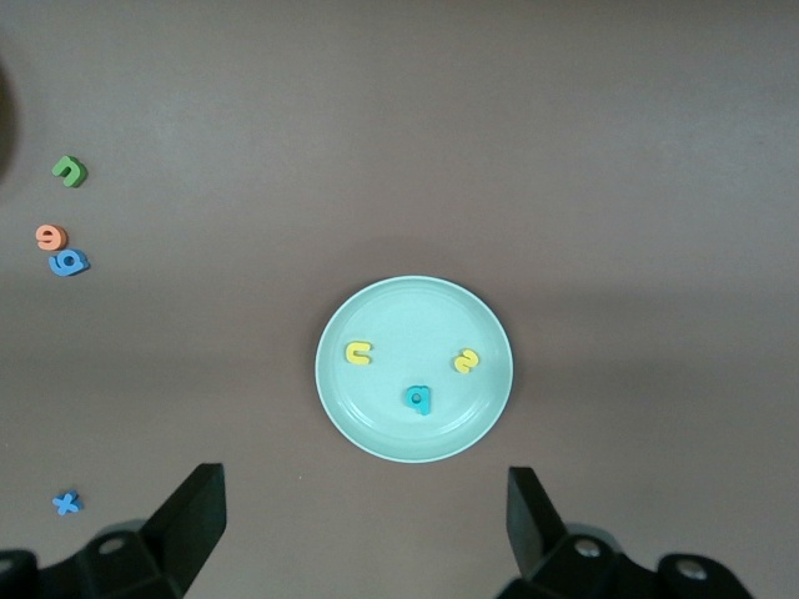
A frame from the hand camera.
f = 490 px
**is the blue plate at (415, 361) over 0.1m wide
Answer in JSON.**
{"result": true}

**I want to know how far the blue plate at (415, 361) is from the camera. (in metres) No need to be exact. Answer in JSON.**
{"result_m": 0.51}

